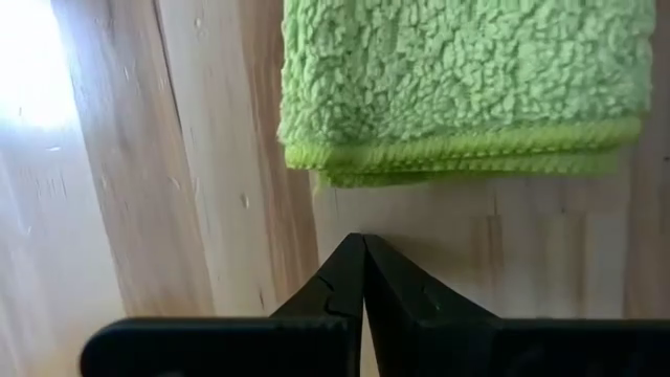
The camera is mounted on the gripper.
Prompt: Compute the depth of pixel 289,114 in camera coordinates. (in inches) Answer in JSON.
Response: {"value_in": 3.3}

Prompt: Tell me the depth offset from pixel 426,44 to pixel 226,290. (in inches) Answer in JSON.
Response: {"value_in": 1.9}

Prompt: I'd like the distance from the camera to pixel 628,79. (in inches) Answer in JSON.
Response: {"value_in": 2.7}

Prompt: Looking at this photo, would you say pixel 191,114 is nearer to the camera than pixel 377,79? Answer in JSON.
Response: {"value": false}

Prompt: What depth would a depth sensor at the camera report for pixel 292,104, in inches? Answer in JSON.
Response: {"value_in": 3.3}

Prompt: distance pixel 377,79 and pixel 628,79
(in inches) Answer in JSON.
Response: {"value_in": 2.0}

